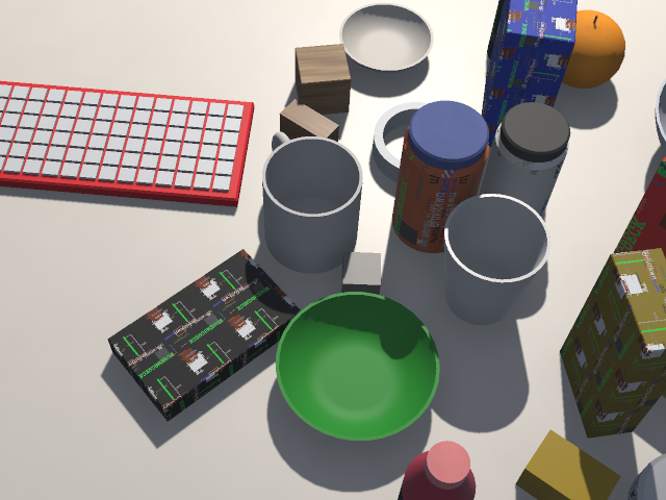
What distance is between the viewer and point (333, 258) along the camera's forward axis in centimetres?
88.3

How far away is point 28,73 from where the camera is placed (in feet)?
3.353

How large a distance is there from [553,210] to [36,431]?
1.752 ft

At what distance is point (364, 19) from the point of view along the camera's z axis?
3.493ft

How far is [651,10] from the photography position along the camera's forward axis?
1108 millimetres

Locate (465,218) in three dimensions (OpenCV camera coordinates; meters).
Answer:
(0.119, -0.028, 0.839)

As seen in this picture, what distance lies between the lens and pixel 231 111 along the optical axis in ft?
3.213

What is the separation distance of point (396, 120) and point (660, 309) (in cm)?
38.6

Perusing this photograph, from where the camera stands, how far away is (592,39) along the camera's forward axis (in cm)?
97.5

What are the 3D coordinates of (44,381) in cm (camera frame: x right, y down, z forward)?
(-25.5, 11.6, 82.5)

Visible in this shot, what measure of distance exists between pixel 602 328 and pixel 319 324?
24.6 centimetres

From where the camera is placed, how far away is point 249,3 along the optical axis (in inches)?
43.00

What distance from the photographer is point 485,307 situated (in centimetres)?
83.2

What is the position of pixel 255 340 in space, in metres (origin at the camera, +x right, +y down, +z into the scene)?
(-0.068, 0.079, 0.824)

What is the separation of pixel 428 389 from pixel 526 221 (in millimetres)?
172

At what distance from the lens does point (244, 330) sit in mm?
829
